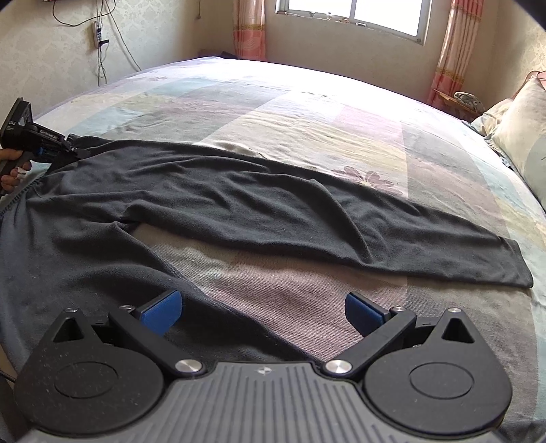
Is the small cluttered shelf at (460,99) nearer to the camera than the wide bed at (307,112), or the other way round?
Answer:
The closer one is the wide bed.
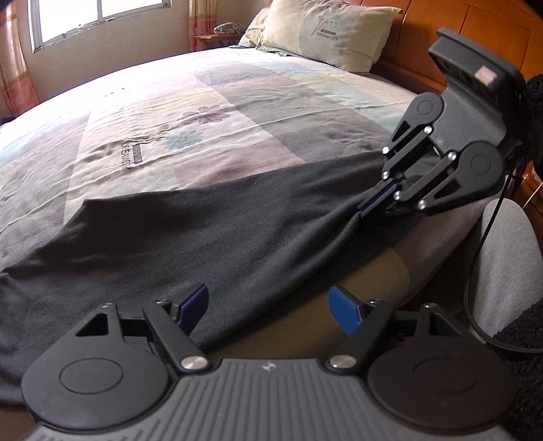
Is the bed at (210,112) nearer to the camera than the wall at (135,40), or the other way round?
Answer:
The closer one is the bed.
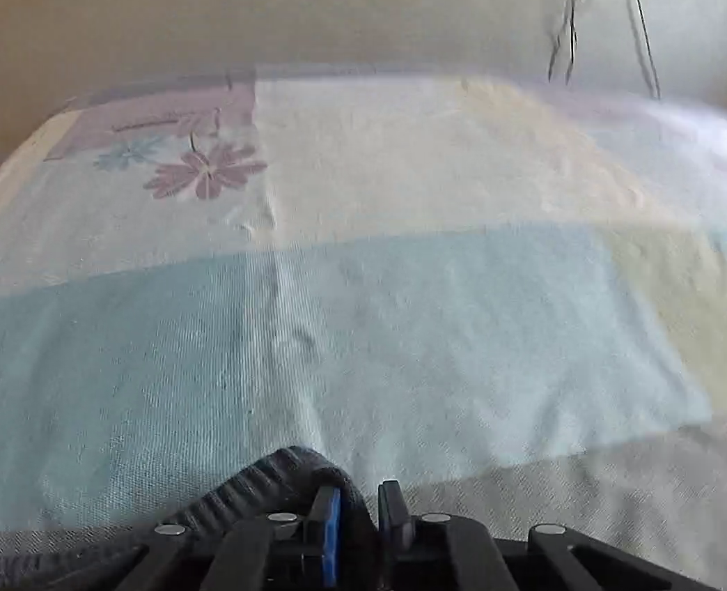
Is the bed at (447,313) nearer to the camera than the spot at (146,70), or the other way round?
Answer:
The closer one is the bed at (447,313).
